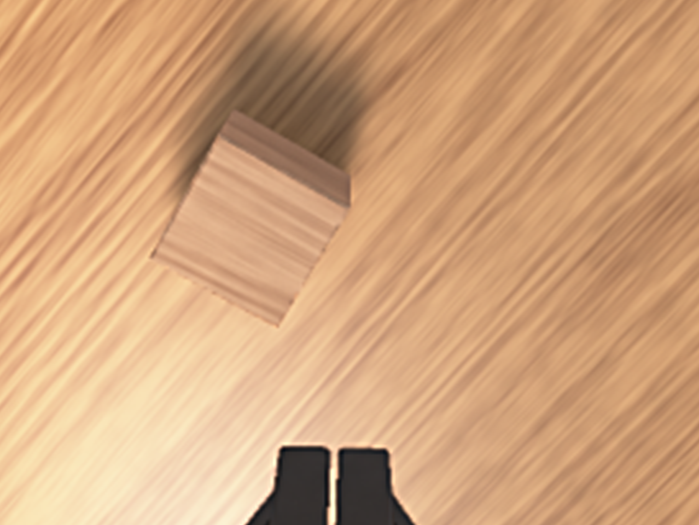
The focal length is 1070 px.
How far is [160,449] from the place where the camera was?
0.323 meters

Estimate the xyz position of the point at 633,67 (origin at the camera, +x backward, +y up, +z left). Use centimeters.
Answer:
(-28.9, 5.3, -7.8)

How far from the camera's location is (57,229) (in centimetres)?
30.2

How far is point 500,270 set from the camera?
307 mm

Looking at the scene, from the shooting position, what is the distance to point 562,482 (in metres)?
0.328

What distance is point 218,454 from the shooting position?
1.063 feet

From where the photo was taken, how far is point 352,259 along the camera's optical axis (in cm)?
30.6

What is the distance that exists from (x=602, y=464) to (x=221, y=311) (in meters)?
0.124

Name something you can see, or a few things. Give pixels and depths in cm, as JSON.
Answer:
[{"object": "block", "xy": [254, 218], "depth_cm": 26.3}]

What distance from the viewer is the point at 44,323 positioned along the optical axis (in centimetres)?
31.1

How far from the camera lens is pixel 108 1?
0.283m

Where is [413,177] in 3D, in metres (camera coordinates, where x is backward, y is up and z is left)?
(-0.298, 0.024, -0.018)
